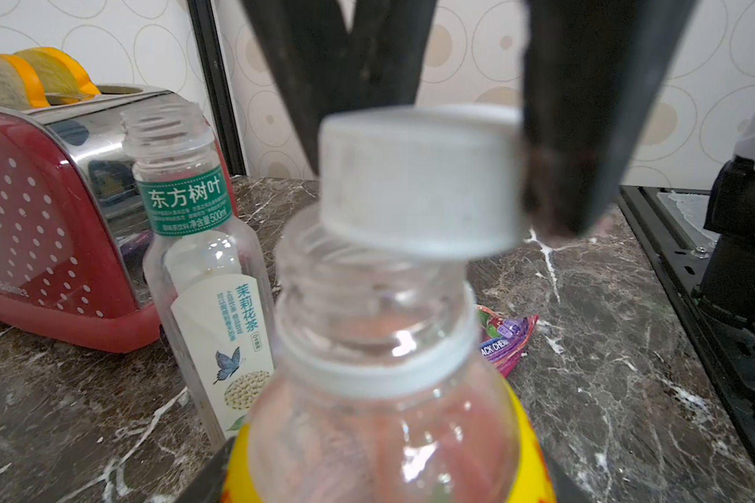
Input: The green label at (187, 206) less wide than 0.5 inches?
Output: Nope
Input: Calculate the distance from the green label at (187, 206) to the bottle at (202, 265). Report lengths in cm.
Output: 3
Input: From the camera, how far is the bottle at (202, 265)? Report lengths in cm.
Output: 19
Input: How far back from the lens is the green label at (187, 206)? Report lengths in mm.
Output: 183
